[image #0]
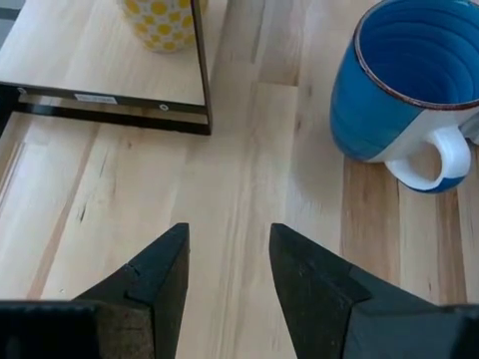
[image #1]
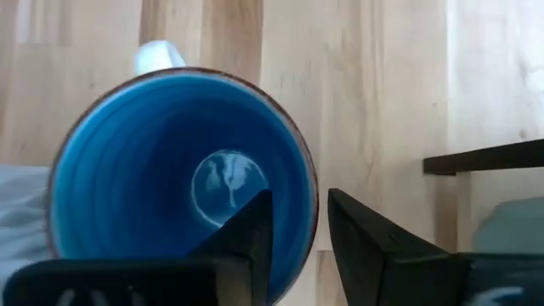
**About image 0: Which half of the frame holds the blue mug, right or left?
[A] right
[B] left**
[A]

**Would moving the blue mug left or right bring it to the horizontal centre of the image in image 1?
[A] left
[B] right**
[B]

